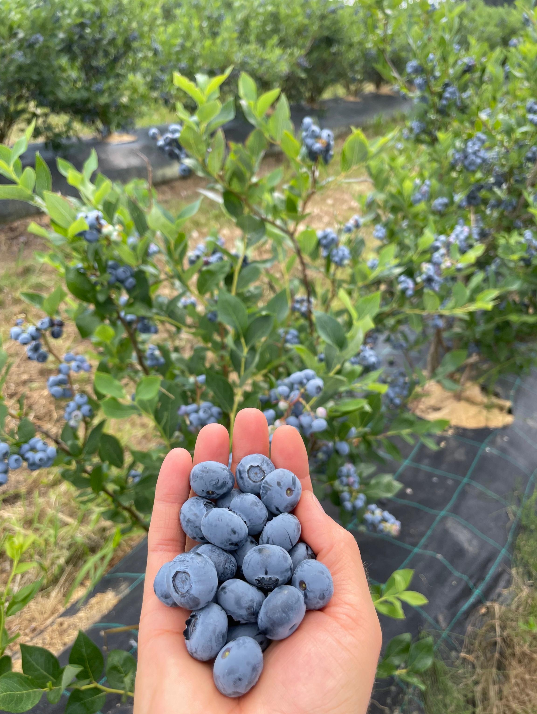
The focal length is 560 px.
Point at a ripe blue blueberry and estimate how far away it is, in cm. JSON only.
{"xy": [238, 667], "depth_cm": 17.2}
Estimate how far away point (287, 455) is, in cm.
23.1
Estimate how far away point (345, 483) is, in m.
0.291
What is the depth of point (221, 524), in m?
0.195
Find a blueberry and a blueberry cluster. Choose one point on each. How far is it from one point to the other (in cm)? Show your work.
Blueberry: at (205, 632), depth ≈ 18.1 cm
Blueberry cluster: at (241, 569), depth ≈ 20.6 cm
Gap in the image plane ≈ 1.5 cm
Depth gap = 20.6 − 18.1 = 2.5 cm
Total distance = √(gap in the image plane² + depth gap²) = √(1.5² + 2.5²) = 2.9 cm
